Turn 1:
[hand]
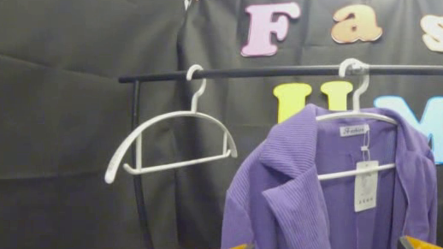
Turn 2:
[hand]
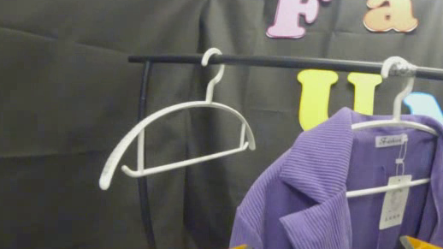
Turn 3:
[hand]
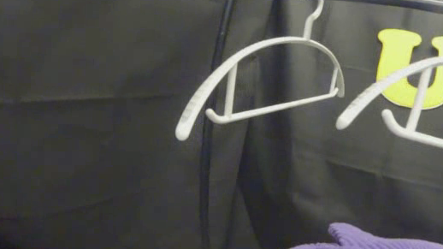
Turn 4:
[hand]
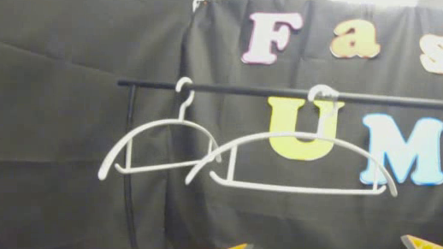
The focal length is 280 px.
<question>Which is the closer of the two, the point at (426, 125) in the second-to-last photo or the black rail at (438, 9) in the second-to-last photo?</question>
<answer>The black rail at (438, 9) in the second-to-last photo.</answer>
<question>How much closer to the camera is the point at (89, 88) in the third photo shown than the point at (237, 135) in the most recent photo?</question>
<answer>514 millimetres.</answer>
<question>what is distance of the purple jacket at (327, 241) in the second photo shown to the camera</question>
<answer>227 millimetres.</answer>
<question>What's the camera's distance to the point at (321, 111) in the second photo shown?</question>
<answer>1009 millimetres.</answer>
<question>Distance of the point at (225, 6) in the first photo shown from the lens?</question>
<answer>1391 millimetres.</answer>
